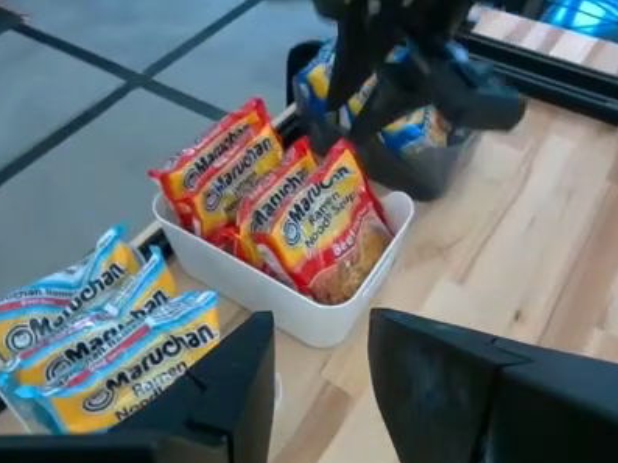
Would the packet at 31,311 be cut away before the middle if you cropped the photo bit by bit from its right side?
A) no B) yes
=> A)
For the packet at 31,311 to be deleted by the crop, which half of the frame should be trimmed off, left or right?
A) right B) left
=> B)
